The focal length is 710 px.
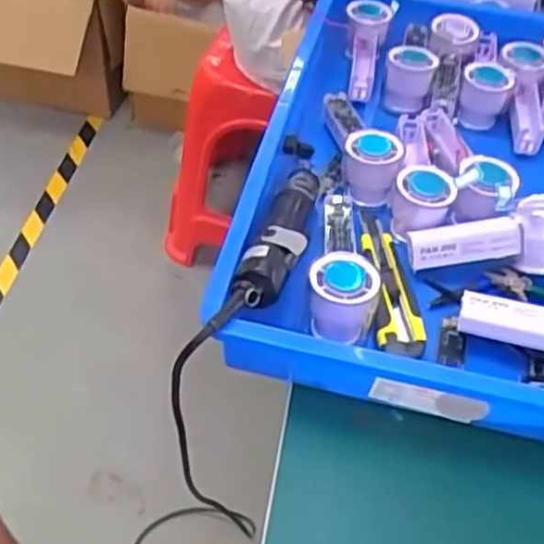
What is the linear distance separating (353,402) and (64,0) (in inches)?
63.45

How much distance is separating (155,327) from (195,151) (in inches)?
18.44

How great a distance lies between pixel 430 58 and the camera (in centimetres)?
80.0

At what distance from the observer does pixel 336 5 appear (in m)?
0.880

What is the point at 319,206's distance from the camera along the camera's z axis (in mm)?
707

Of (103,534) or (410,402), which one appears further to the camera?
(103,534)

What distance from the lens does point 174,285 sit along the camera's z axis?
1794 mm

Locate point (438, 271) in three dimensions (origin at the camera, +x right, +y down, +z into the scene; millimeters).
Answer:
(151, -1, 640)

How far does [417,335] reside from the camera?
1.938 feet

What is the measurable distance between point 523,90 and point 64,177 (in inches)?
59.24

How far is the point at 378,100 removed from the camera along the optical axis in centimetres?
86.1

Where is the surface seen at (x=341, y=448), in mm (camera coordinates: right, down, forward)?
(52, 133, 539)

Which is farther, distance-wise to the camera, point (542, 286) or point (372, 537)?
point (542, 286)

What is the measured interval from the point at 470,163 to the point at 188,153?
1087 millimetres

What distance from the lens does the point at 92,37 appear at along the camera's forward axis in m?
2.124

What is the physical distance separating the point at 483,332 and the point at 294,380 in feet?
0.526

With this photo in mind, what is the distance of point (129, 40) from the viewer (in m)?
2.033

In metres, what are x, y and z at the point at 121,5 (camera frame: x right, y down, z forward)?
(-0.431, -0.766, 2.005)

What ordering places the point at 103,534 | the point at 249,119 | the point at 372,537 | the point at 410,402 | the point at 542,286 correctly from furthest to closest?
1. the point at 249,119
2. the point at 103,534
3. the point at 542,286
4. the point at 410,402
5. the point at 372,537

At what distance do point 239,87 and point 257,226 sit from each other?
932 mm

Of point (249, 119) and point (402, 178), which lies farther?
point (249, 119)

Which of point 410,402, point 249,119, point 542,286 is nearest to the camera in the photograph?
point 410,402

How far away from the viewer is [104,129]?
220.6cm
